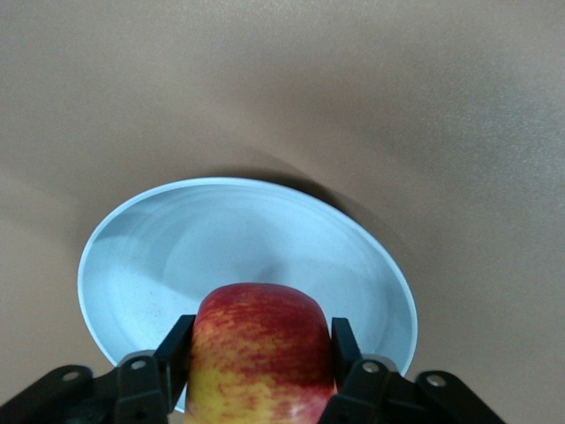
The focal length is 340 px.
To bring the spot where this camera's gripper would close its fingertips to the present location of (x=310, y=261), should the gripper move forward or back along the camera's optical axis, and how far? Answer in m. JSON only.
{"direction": "forward", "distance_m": 0.031}

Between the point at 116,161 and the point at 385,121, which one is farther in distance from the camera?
the point at 116,161

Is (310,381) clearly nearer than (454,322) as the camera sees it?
Yes

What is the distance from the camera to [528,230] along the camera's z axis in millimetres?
179

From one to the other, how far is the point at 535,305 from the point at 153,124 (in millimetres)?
240

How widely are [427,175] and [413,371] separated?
0.483ft

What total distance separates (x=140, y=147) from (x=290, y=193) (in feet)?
0.285

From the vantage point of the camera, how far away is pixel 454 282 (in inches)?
7.88

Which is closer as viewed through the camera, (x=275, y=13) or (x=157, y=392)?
(x=157, y=392)

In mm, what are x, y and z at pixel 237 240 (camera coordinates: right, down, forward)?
(-27, 14, 197)

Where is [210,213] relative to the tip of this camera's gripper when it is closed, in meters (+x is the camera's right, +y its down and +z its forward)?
(-0.030, -0.064, 0.021)

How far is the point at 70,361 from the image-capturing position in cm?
28.4

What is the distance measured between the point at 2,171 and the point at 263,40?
174mm

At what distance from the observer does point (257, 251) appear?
0.199 meters

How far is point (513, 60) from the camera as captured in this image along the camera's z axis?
5.67 inches

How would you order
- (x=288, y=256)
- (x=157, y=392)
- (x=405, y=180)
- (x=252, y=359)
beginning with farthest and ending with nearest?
(x=288, y=256) → (x=405, y=180) → (x=252, y=359) → (x=157, y=392)

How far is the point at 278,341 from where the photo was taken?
4.91 inches

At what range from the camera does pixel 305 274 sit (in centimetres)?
20.1

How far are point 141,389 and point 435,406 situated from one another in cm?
8.3

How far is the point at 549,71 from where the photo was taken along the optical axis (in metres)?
0.145

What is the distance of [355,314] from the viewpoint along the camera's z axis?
210 mm

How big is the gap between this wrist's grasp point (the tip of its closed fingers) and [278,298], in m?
0.039

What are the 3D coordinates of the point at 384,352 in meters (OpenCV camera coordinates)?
(0.061, 0.084, 0.210)

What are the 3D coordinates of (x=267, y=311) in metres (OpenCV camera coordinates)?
(-0.007, 0.037, 0.132)

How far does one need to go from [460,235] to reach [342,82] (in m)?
0.104

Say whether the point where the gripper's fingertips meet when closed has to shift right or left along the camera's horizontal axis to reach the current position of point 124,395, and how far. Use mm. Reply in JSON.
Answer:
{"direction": "left", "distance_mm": 34}

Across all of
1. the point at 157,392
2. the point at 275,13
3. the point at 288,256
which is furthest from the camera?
the point at 288,256
